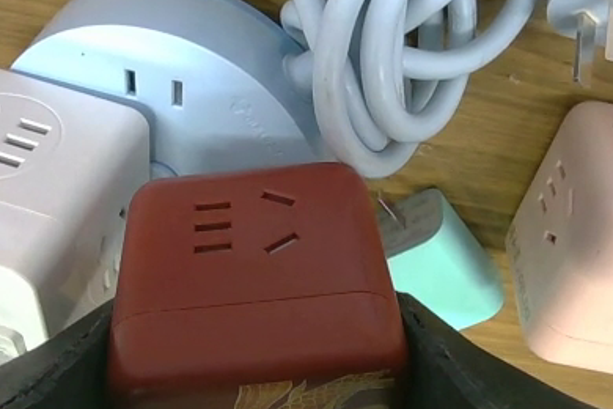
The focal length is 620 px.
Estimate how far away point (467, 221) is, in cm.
21.9
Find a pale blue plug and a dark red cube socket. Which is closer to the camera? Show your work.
Pale blue plug: pixel (437, 263), depth ≈ 19.9 cm
Dark red cube socket: pixel (260, 357), depth ≈ 10.9 cm
Comparison: 10.9 < 19.9
Closer: dark red cube socket
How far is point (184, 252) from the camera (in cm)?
12.4
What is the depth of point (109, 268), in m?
0.161
